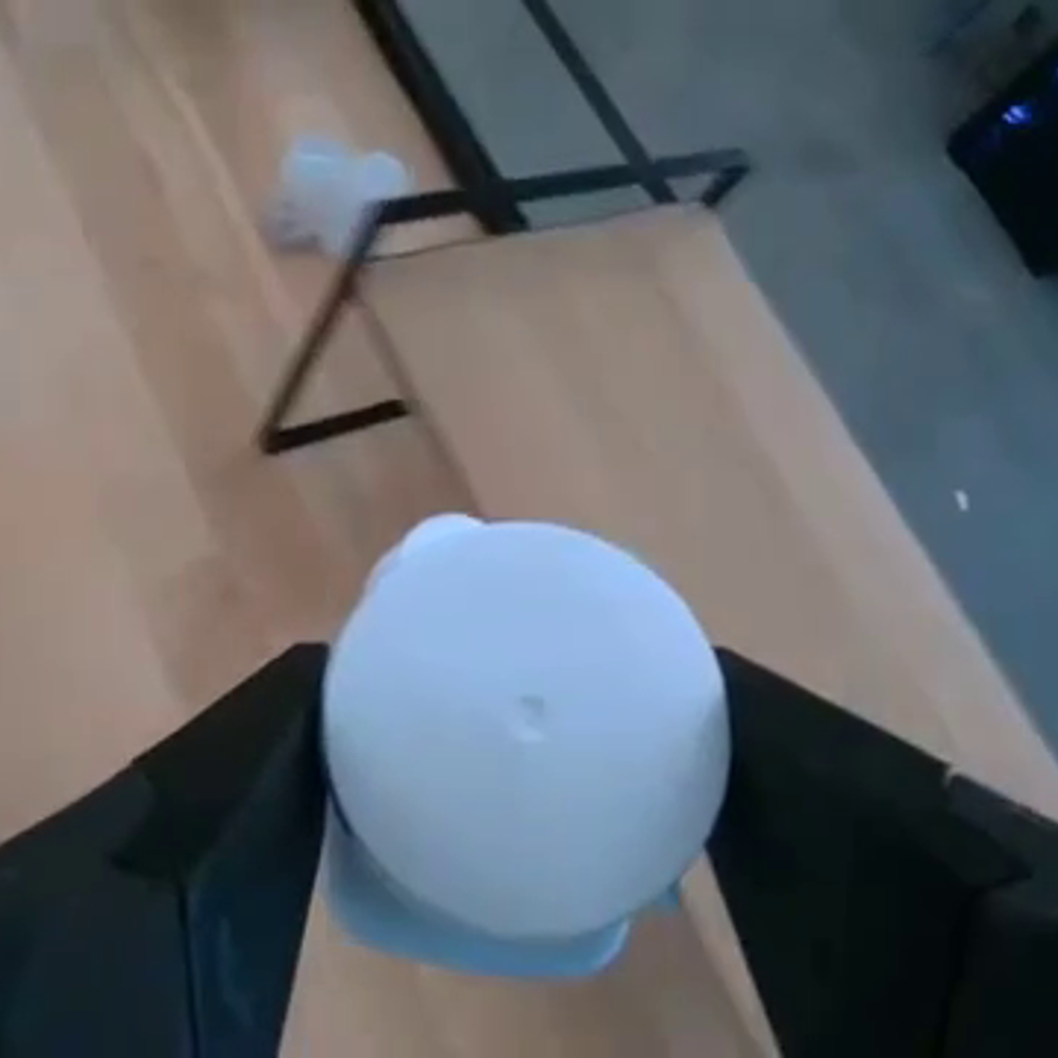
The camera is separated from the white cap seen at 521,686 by 0.089 m.
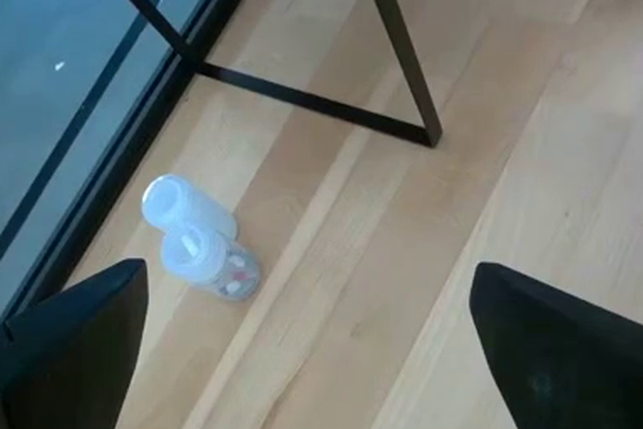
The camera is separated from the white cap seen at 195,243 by 0.293 m.
